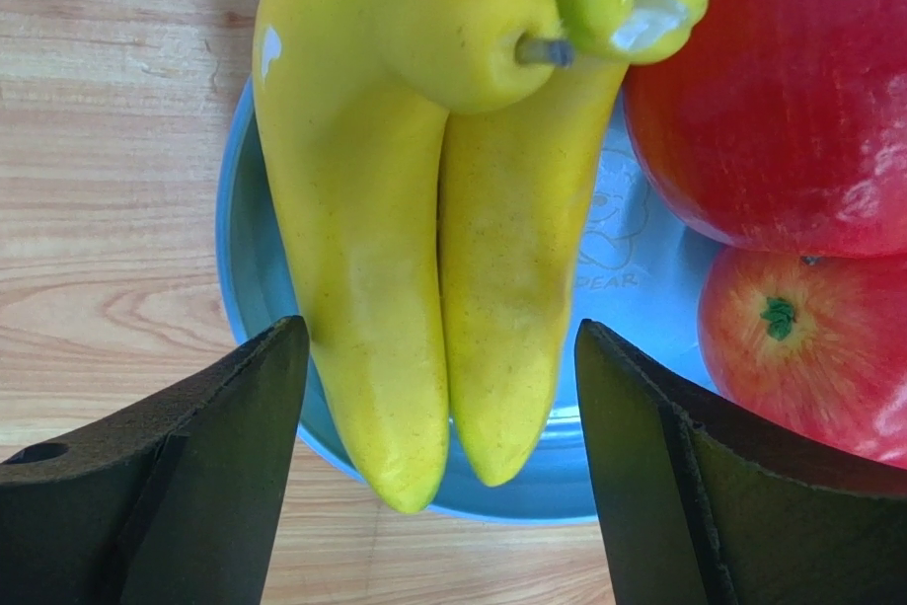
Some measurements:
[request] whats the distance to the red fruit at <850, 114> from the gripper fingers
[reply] roughly 91 millimeters
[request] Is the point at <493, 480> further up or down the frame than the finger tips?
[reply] down
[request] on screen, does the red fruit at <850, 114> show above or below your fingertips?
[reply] above
